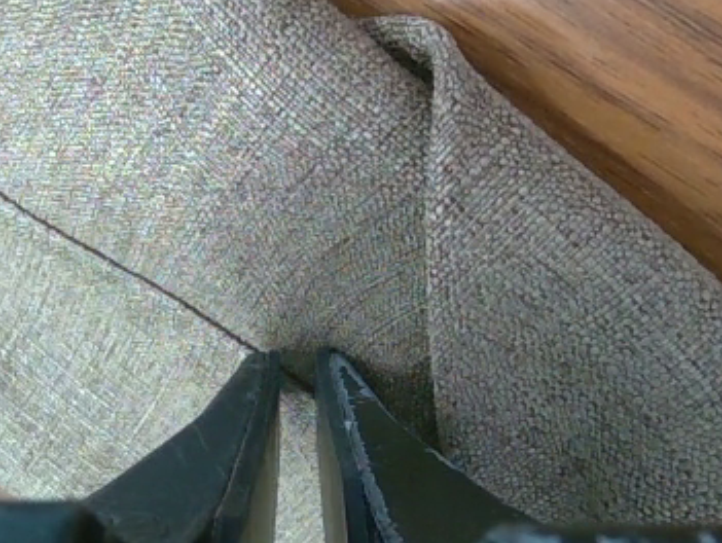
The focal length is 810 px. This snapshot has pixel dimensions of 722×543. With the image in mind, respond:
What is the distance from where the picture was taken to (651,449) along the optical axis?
12.1 centimetres

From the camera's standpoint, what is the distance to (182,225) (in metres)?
0.134

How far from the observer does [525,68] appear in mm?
109

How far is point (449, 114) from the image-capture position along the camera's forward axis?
0.108 meters

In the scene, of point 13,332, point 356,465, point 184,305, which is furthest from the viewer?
point 13,332

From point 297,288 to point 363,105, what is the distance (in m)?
0.034

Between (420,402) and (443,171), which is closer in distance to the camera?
(443,171)

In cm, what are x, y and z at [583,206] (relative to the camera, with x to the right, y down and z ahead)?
(2.9, -0.9, 10.9)

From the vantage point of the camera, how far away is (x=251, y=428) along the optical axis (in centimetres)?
10.6

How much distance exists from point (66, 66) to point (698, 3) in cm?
9.2

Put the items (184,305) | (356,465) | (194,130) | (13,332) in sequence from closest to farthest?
(356,465) < (194,130) < (184,305) < (13,332)

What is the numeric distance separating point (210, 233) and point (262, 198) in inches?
0.52

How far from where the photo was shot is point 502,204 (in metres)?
0.110

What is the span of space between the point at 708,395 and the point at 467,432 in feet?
0.115

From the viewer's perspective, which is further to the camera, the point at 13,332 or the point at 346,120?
the point at 13,332

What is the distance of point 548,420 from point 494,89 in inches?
1.97

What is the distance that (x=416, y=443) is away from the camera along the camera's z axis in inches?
3.93

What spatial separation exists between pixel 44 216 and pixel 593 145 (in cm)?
9.7

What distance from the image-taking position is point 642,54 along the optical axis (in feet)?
0.334

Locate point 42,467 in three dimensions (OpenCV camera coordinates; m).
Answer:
(-0.074, 0.046, 0.182)

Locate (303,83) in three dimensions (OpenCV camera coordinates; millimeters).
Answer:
(-8, -26, 113)

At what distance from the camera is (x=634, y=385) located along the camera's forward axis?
0.384ft
